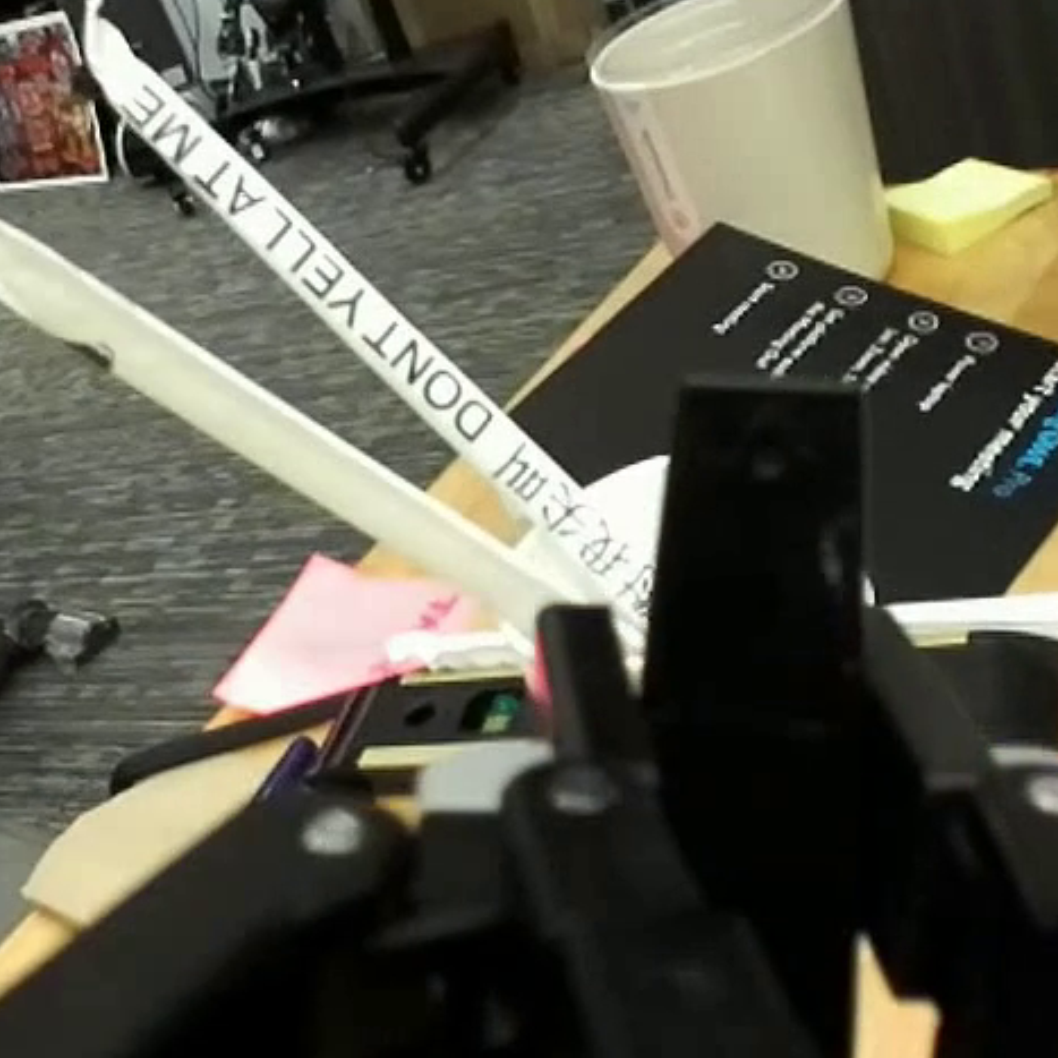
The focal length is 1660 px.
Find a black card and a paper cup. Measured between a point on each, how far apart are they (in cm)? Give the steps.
Black card: at (1004, 408), depth ~ 54.8 cm
Paper cup: at (723, 75), depth ~ 60.0 cm
Offset across the image ~ 15.0 cm
Depth offset = 60.0 - 54.8 = 5.2 cm
Total distance = sqrt(offset across the image**2 + depth offset**2) = sqrt(15.0**2 + 5.2**2) = 15.9 cm
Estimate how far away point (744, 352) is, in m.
0.582
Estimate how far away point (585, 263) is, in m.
3.745
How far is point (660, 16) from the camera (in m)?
0.673
